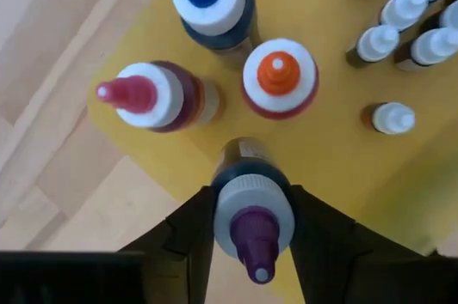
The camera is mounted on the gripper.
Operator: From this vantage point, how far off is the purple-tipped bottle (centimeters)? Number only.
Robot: 8.1
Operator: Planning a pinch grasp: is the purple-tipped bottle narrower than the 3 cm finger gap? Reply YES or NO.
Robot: YES
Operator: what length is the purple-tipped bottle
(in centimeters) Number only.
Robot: 2.2
